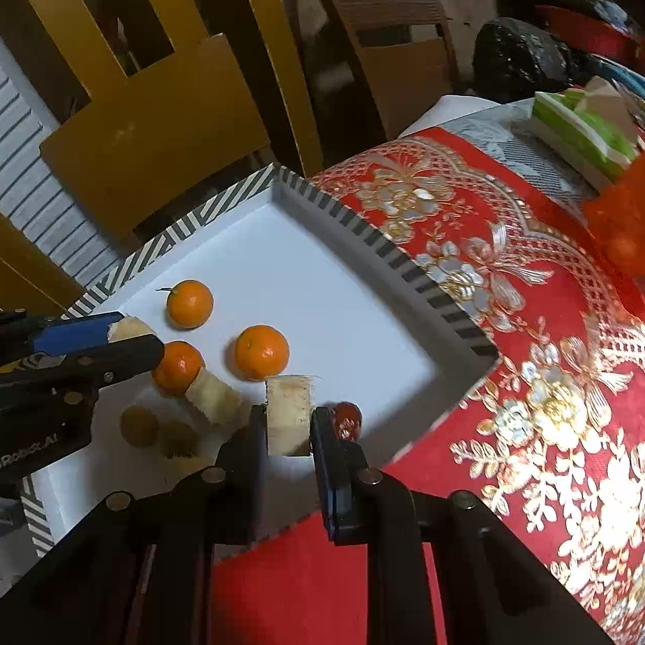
With respect to the picture, does the pale cut chunk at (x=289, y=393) head down or up to reach the tray at (x=283, y=257)?
=> Up.
Hey, can you tell me whether the pale cut chunk is closer to the camera or farther from it than the tray at (x=283, y=257)?
=> Closer.
Would the pale cut chunk turn out narrow enough for fingers spreading to 3 cm? Write 1 for yes and 0 for no.
=> 1
